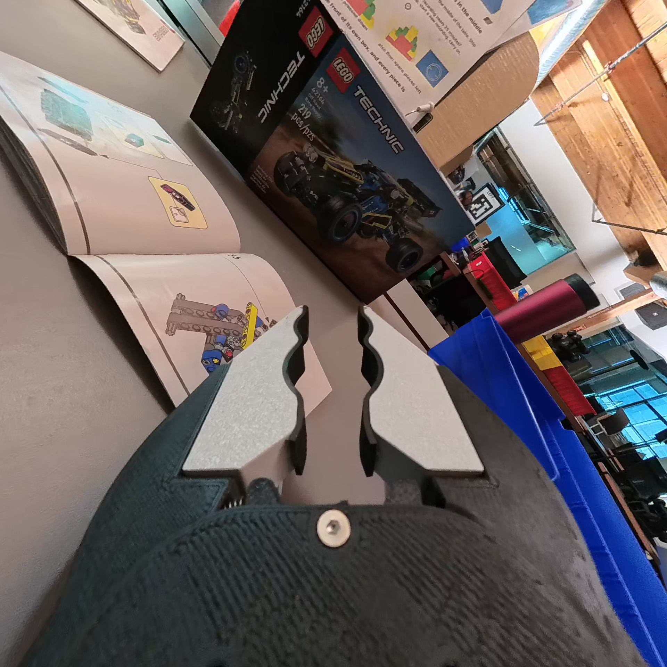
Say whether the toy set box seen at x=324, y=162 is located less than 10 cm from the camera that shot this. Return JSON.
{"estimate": false}
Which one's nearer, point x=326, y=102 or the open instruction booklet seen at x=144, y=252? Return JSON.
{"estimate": "open instruction booklet seen at x=144, y=252"}
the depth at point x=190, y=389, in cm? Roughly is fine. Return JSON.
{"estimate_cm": 13}
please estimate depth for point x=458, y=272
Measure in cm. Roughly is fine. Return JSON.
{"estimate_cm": 149}
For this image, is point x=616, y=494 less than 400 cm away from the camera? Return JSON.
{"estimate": true}
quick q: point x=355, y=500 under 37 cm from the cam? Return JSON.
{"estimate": true}
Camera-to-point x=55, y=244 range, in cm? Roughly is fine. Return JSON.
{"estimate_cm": 13}
